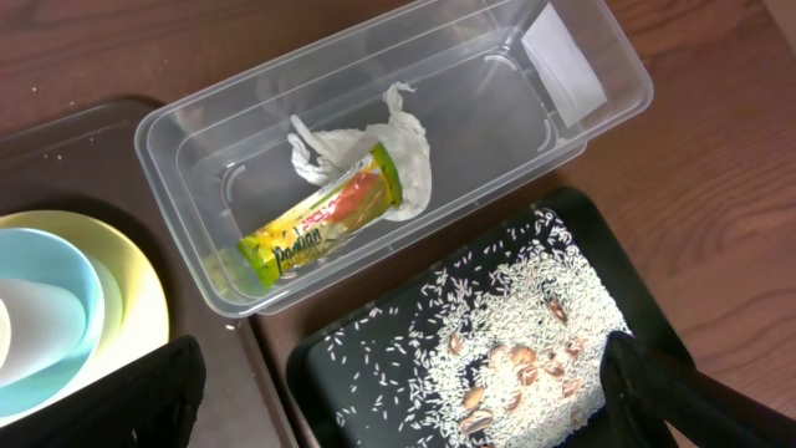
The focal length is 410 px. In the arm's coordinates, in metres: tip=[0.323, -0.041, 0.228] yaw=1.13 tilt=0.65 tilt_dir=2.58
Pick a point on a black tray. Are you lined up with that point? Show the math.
Black tray: pixel (316, 386)
Where the gripper would land if lowered straight down: (368, 328)
Gap right in the picture ~ -0.039 m
Gap up in the picture ~ -0.045 m
Picture right, in the arm's axes = (cos(yaw), sin(yaw)) = (cos(1.13), sin(1.13)) = (0.427, 0.904)
Picture up, in the arm's axes = (-sin(yaw), cos(yaw)) = (-0.904, 0.427)
Move = gap right * picture right + gap up * picture up = -0.039 * (0.427, 0.904) + (-0.045) * (-0.904, 0.427) = (0.024, -0.054) m
Target = tip + move = (0.323, -0.041) + (0.024, -0.054) = (0.347, -0.095) m
Length of the move = sqrt(0.024**2 + (-0.054)**2) = 0.059 m
Lined up (within 0.02 m)? 0.059 >= 0.02, so no
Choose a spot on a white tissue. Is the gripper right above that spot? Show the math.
White tissue: pixel (341, 144)
Where the gripper would land if lowered straight down: (368, 328)
Gap right in the picture ~ -0.025 m
Gap up in the picture ~ 0.141 m
Picture right, in the arm's axes = (cos(yaw), sin(yaw)) = (cos(1.13), sin(1.13)) = (0.427, 0.904)
Picture up, in the arm's axes = (-sin(yaw), cos(yaw)) = (-0.904, 0.427)
Move = gap right * picture right + gap up * picture up = -0.025 * (0.427, 0.904) + 0.141 * (-0.904, 0.427) = (-0.138, 0.038) m
Target = tip + move = (0.323, -0.041) + (-0.138, 0.038) = (0.185, -0.003) m
Length of the move = sqrt((-0.138)**2 + 0.038**2) = 0.143 m
Lined up (within 0.02 m)? 0.143 >= 0.02, so no
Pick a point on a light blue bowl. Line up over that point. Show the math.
Light blue bowl: pixel (40, 259)
Where the gripper would land if lowered straight down: (368, 328)
Gap right in the picture ~ -0.220 m
Gap up in the picture ~ 0.044 m
Picture right, in the arm's axes = (cos(yaw), sin(yaw)) = (cos(1.13), sin(1.13)) = (0.427, 0.904)
Picture up, in the arm's axes = (-sin(yaw), cos(yaw)) = (-0.904, 0.427)
Move = gap right * picture right + gap up * picture up = -0.220 * (0.427, 0.904) + 0.044 * (-0.904, 0.427) = (-0.134, -0.180) m
Target = tip + move = (0.323, -0.041) + (-0.134, -0.180) = (0.189, -0.221) m
Length of the move = sqrt((-0.134)**2 + (-0.180)**2) = 0.224 m
Lined up before the move (within 0.02 m)? 0.224 >= 0.02, so no
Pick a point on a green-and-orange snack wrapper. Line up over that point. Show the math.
Green-and-orange snack wrapper: pixel (316, 225)
Where the gripper would land if lowered straight down: (368, 328)
Gap right in the picture ~ -0.042 m
Gap up in the picture ~ 0.077 m
Picture right, in the arm's axes = (cos(yaw), sin(yaw)) = (cos(1.13), sin(1.13)) = (0.427, 0.904)
Picture up, in the arm's axes = (-sin(yaw), cos(yaw)) = (-0.904, 0.427)
Move = gap right * picture right + gap up * picture up = -0.042 * (0.427, 0.904) + 0.077 * (-0.904, 0.427) = (-0.088, -0.005) m
Target = tip + move = (0.323, -0.041) + (-0.088, -0.005) = (0.235, -0.046) m
Length of the move = sqrt((-0.088)**2 + (-0.005)**2) = 0.088 m
Lined up before the move (within 0.02 m)? 0.088 >= 0.02, so no
